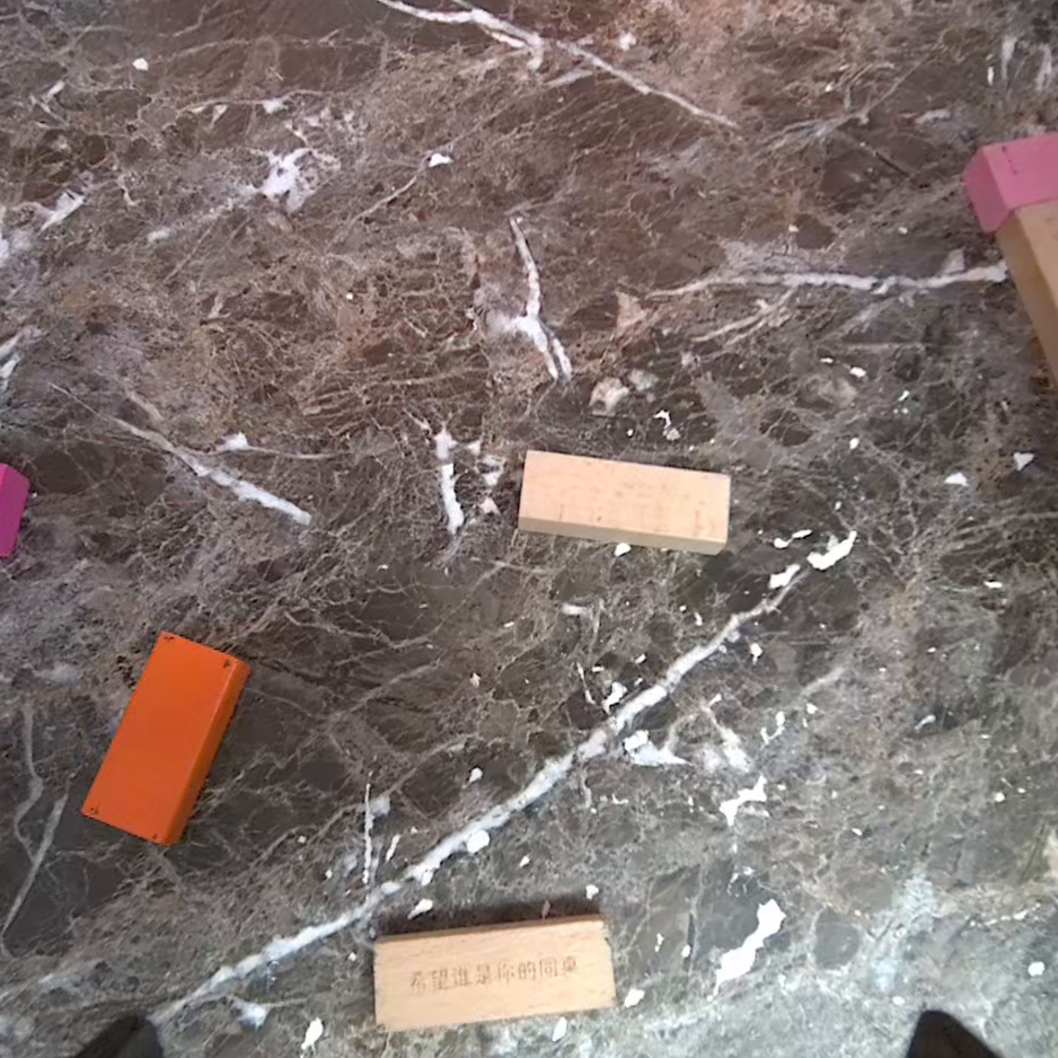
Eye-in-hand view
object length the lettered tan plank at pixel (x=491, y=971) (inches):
2.9
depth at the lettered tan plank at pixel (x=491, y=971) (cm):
23.8
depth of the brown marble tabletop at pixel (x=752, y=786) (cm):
26.6
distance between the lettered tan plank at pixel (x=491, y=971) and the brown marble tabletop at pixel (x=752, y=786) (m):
0.106
